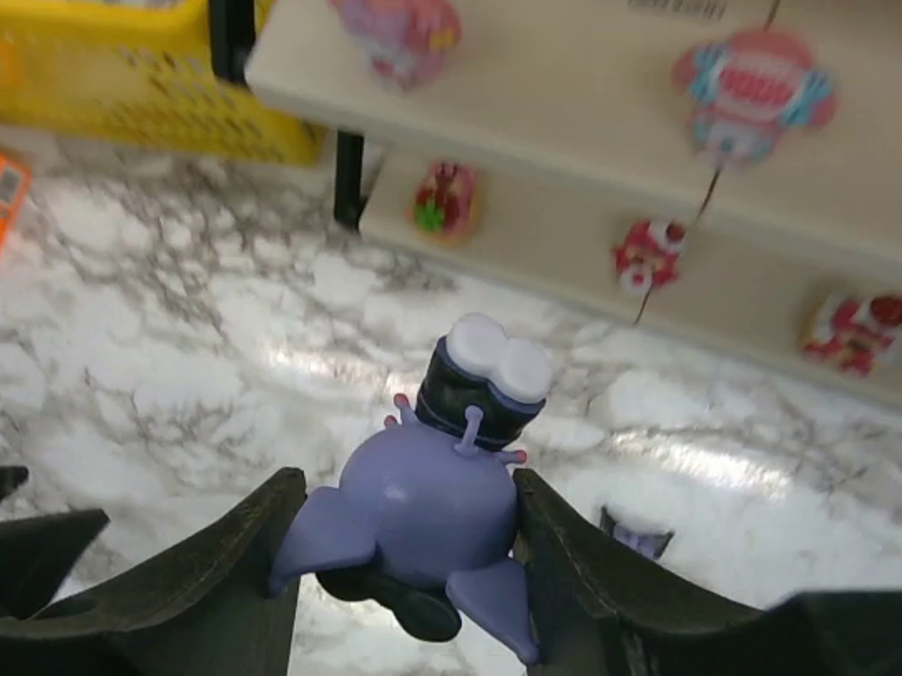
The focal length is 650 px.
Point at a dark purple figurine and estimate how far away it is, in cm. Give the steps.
Location: (414, 532)
Edge pixels: (402, 626), (475, 313)
Size in pixels = sqrt((475 - 402)^2 + (626 - 313)^2) = 321 px
Physical size: about 6.0 cm
Distance from the camera = focal length * physical size / size in pixels = 650 * 6.0 / 321 = 12.1 cm
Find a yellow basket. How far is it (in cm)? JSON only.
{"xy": [82, 67], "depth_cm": 42.5}
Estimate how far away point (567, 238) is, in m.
0.495
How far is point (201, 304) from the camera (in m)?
0.569
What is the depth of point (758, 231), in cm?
28.0
